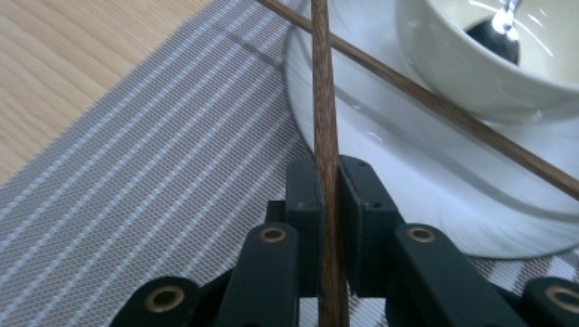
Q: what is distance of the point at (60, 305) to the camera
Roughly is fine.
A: Maybe 144 millimeters.
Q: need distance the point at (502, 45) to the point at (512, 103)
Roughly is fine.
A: My estimate is 53 millimeters.
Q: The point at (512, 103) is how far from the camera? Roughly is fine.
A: Approximately 121 millimeters.
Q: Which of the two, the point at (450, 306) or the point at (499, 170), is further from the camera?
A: The point at (499, 170) is farther.
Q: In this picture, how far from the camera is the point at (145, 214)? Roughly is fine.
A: I'd estimate 159 millimeters.
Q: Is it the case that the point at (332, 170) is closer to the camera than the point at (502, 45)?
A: yes
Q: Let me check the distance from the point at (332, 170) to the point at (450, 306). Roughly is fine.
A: Somewhere around 53 millimeters.
